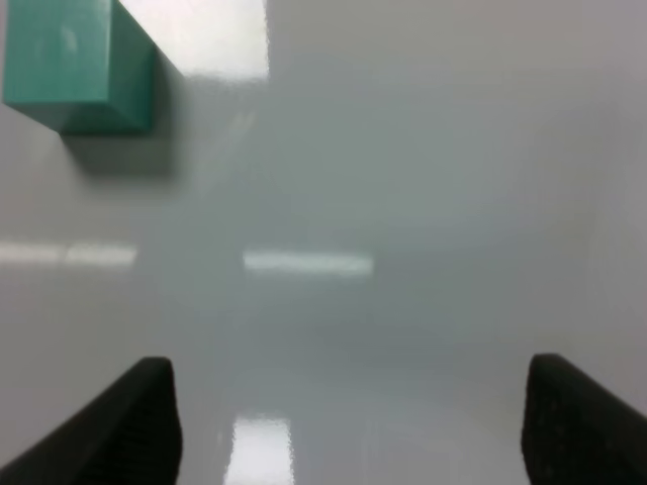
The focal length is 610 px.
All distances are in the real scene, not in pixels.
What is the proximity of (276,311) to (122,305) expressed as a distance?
72 millimetres

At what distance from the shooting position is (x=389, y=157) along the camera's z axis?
28.4cm

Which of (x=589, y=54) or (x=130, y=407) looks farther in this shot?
(x=589, y=54)

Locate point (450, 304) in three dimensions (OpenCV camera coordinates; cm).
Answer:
(5.9, 2.9, 29.1)

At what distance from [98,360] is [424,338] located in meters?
0.15

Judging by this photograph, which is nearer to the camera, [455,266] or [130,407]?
[130,407]

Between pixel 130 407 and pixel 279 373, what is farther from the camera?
pixel 279 373

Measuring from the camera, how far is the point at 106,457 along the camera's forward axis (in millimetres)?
87

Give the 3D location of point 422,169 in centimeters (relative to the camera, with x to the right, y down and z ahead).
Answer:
(4.5, -3.4, 28.5)

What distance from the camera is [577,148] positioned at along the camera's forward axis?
282 mm

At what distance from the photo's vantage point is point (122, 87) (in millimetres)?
257

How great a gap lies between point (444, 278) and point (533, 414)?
0.581 ft

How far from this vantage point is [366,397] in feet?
0.97

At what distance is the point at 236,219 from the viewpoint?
0.947 feet

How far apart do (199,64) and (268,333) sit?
128 mm

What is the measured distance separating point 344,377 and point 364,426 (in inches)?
1.01

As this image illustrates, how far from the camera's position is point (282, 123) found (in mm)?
282

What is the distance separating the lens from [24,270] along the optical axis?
0.945 feet

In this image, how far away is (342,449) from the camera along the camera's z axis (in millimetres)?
297

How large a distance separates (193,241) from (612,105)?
0.20 metres

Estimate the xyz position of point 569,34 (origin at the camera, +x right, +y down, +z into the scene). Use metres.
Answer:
(0.107, -0.092, 0.274)
